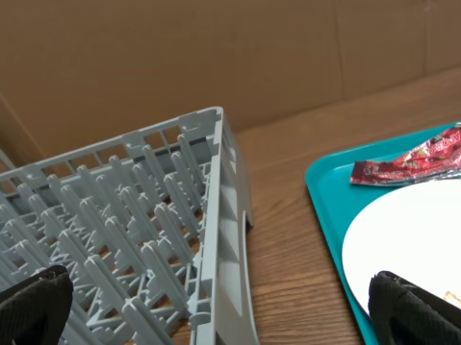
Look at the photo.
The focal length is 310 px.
[INFO] forward reach from the gripper tips to the teal tray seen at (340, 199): 237mm
[INFO] the teal tray sideways correction: right: 135mm
